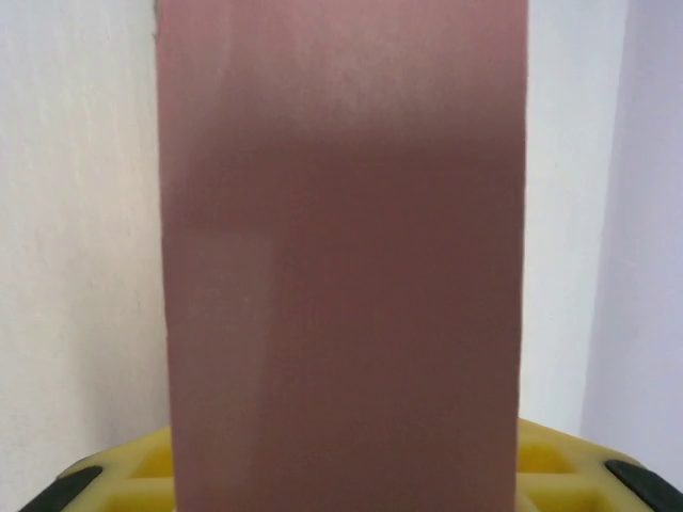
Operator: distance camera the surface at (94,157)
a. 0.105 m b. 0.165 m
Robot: a
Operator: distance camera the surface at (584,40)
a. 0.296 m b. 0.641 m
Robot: a
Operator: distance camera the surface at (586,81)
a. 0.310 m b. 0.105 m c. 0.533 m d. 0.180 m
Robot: a
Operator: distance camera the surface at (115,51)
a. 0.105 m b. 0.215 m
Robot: a
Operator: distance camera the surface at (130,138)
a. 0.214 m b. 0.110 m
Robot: b
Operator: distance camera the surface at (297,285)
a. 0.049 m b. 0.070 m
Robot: a
